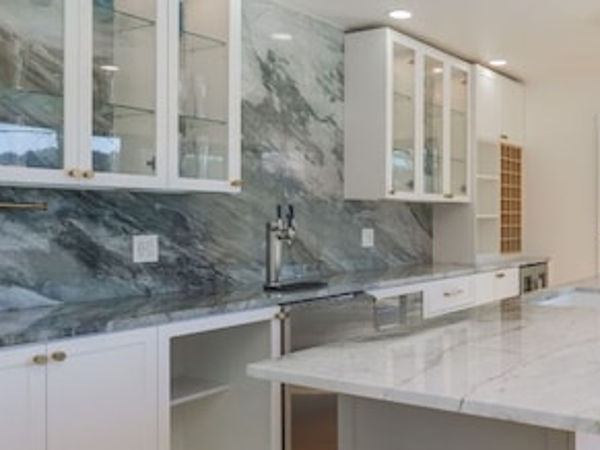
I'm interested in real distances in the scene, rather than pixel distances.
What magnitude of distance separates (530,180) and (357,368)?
4252mm

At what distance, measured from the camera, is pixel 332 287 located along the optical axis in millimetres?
3166

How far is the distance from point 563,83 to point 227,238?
10.3ft

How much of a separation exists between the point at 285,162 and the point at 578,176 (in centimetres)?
259

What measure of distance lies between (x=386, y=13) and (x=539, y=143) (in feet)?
7.15

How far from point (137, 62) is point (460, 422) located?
1859 millimetres

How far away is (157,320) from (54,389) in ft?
1.24

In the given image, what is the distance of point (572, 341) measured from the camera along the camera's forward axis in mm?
1610

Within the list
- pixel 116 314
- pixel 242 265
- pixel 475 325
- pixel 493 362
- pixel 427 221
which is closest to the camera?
pixel 493 362

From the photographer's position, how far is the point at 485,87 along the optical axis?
4.73 metres

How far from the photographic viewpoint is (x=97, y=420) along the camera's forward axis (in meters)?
2.24

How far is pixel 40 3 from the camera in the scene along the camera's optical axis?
238 cm

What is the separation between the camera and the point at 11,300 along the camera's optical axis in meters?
2.62

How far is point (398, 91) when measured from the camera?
4.02 m

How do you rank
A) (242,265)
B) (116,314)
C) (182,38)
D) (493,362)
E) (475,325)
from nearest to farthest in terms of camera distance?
(493,362) < (475,325) < (116,314) < (182,38) < (242,265)

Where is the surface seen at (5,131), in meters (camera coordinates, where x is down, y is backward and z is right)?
(-0.29, -2.31, -0.88)

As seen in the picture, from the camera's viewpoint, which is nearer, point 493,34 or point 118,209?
point 118,209

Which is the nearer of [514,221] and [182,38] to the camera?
[182,38]

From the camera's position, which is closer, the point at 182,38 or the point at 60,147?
the point at 60,147

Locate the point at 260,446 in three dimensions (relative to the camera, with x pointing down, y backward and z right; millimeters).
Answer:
(906, -2860, -139)

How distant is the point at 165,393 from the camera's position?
96.0 inches

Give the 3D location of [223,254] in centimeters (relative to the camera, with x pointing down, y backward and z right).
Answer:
(14, -337, -34)

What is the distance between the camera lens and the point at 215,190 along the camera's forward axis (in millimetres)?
2901
